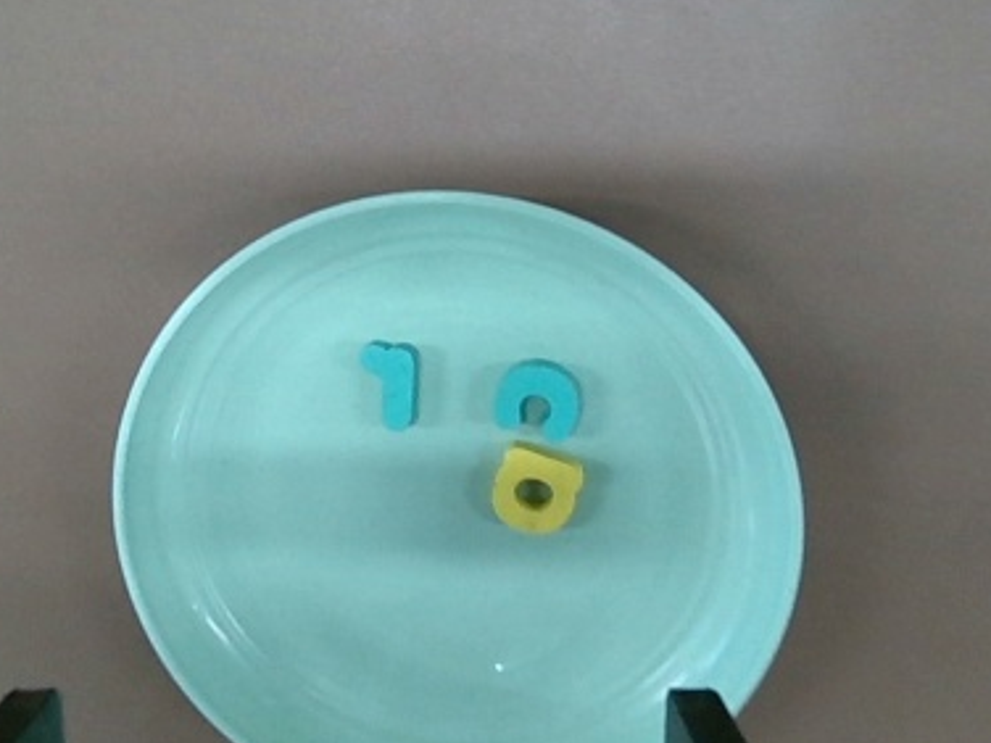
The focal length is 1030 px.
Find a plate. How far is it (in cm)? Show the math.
Position in the image: (346, 578)
Edge pixels: (114, 512), (802, 512)
Apparent size = 802 - 114 = 688 px
Real size ~ 19.6 cm
Depth = focal length * real size / apparent size = 1030 * 19.6 / 688 = 29.3 cm
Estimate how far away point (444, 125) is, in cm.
28.8
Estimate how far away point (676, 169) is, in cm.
28.4
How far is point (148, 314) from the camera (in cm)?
31.2
